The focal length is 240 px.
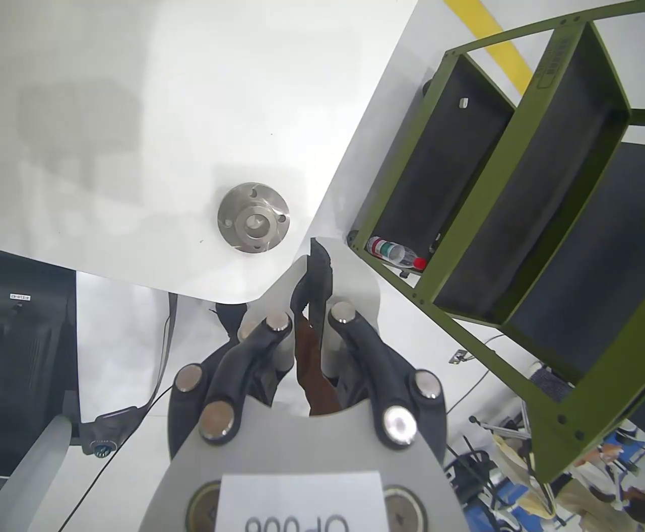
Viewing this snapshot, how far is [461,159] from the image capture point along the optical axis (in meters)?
0.83

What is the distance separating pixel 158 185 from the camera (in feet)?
0.56

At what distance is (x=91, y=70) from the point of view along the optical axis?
0.433 ft

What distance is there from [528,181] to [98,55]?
753 mm

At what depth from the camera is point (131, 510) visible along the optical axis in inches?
46.10

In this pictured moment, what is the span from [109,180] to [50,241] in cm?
6.4

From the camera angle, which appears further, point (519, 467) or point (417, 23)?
point (519, 467)

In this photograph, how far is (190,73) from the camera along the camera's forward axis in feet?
0.49

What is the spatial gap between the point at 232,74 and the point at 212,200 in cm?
8.7

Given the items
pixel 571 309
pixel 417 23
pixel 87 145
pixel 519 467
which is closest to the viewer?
pixel 87 145

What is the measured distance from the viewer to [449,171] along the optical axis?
32.93 inches

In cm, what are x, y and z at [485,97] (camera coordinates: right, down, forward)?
(57.3, -53.7, 74.0)

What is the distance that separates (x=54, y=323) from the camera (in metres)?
0.52

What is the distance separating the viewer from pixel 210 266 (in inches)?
8.09

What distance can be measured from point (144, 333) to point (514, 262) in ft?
3.20

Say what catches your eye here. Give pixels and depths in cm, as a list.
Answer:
- metal flange (253, 217): 18.1 cm

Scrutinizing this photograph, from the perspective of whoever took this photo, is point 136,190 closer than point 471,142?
Yes

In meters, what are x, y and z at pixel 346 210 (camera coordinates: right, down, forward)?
(0.130, -0.186, 0.928)
